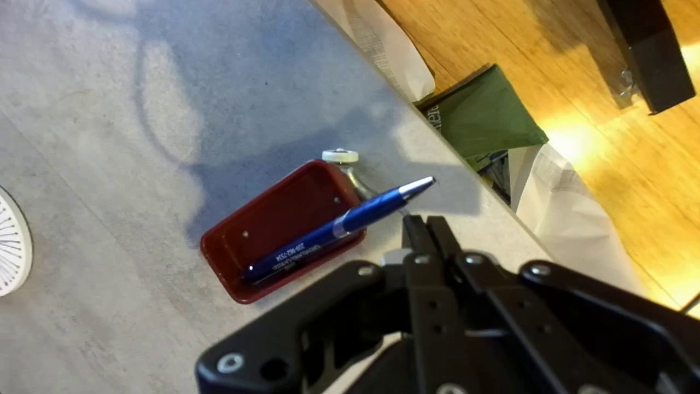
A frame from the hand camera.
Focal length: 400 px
distance camera to the blue pen near <356, 219>	0.208 m
the spot at <302, 158> z distance from camera	0.254 m
farthest of the spot at <114, 239> and the cart near <287, 210>	The spot at <114, 239>
farther object (the spot at <525, 323> | the spot at <617, 268>)	The spot at <617, 268>
distance camera to the spot at <311, 191>	0.246 m
the spot at <245, 222> depth	0.262 m
